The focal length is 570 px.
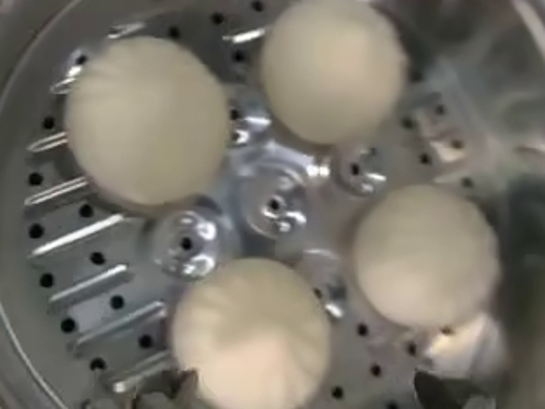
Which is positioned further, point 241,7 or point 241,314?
point 241,7

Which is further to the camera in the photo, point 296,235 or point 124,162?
point 296,235

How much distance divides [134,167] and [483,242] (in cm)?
16.8

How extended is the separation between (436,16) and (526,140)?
8.4cm

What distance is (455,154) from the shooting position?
0.333 metres

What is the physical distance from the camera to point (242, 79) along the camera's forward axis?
1.009 ft

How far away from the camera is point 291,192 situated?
301mm

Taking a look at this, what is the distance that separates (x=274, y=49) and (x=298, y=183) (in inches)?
2.69

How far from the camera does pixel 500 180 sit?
323mm

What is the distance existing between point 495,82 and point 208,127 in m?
0.161

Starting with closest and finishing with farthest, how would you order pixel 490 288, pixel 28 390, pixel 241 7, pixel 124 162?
1. pixel 28 390
2. pixel 124 162
3. pixel 490 288
4. pixel 241 7

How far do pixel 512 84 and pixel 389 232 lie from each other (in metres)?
0.108

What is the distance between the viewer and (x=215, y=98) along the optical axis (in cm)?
27.0

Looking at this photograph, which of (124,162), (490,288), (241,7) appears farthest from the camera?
(241,7)

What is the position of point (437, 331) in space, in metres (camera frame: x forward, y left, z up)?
(0.307, -0.091, -0.070)

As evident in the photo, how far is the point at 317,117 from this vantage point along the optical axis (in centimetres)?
28.9

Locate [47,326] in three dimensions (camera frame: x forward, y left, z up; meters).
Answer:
(0.256, 0.102, -0.055)

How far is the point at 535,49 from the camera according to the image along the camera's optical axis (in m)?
0.286

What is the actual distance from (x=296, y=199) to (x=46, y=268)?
128 millimetres

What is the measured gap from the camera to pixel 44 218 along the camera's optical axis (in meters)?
0.266

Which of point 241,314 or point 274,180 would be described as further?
point 274,180

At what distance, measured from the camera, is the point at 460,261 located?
0.266 meters

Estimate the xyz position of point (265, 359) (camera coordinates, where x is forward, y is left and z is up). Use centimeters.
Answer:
(22.5, 0.3, -6.2)
